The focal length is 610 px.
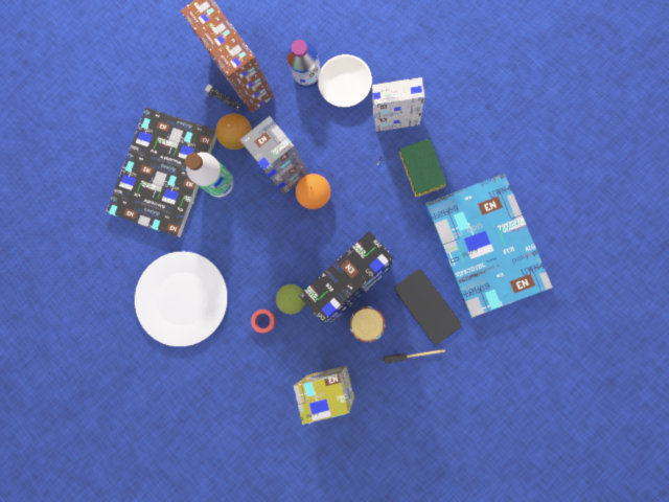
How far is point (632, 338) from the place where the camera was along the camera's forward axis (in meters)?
1.184

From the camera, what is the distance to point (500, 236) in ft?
3.925

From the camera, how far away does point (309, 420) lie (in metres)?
1.017

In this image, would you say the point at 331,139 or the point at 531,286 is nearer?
the point at 531,286

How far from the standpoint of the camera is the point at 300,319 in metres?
1.240

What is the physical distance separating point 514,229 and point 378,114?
349 mm

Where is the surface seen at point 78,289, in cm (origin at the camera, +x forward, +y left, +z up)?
(128.4, 54.1, -8.1)

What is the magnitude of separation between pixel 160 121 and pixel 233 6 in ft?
0.993

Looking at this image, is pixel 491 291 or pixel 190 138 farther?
pixel 190 138

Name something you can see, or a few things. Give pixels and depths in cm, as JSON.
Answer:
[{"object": "book", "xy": [487, 246], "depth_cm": 119.6}, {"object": "sponge", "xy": [422, 167], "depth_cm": 122.0}, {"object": "box", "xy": [229, 52], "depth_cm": 110.3}]

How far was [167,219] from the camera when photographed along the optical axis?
125.9 cm

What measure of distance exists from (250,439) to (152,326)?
1.002 ft

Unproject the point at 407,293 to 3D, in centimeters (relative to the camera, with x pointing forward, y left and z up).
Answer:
(122.0, -14.6, -8.5)

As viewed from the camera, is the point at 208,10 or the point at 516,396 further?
the point at 516,396

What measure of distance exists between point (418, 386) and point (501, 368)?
0.545 feet

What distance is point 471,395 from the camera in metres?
1.196

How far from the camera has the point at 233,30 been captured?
110.7 centimetres

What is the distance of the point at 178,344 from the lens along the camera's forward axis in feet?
4.067
